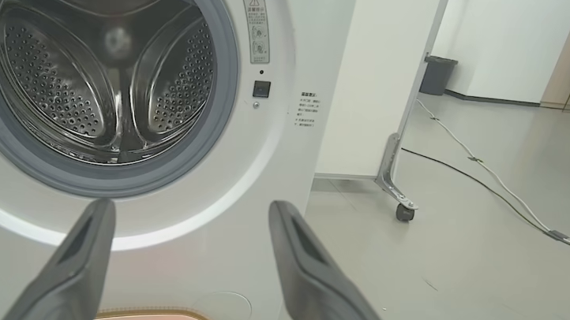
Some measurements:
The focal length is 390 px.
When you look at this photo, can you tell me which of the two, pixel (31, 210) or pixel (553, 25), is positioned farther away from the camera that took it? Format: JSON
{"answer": "pixel (553, 25)"}
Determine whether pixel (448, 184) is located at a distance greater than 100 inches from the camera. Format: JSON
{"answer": false}
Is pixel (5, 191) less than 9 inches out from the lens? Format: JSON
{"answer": false}
